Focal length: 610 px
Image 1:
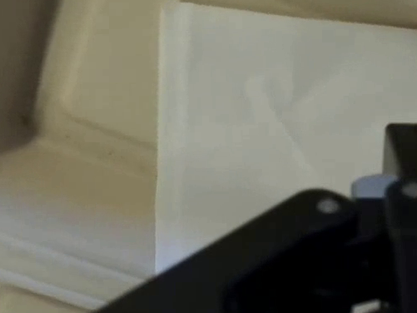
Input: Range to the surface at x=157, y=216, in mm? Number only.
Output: 263
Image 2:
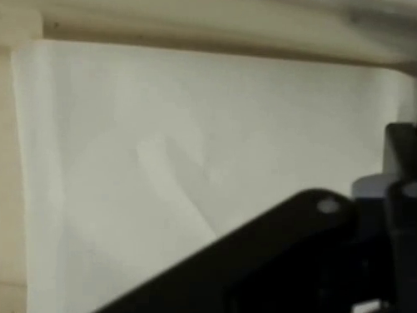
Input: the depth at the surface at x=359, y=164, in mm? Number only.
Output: 182
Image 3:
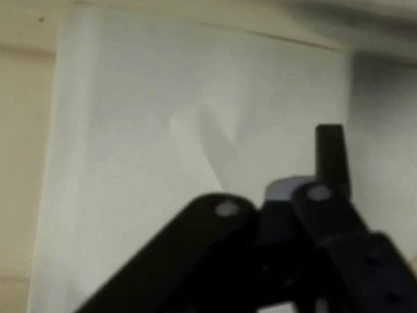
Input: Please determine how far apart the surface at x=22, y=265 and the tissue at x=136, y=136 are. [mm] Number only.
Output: 61
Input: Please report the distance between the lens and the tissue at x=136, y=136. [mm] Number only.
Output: 186
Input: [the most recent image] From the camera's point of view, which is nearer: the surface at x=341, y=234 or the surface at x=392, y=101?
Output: surface at x=341, y=234
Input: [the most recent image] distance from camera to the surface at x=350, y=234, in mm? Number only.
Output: 103
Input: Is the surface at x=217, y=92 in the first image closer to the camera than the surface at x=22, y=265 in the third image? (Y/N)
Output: N
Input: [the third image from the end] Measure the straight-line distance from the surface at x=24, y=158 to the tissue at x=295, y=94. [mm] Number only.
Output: 114
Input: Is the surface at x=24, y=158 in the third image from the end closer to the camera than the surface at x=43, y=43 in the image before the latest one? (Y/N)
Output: N
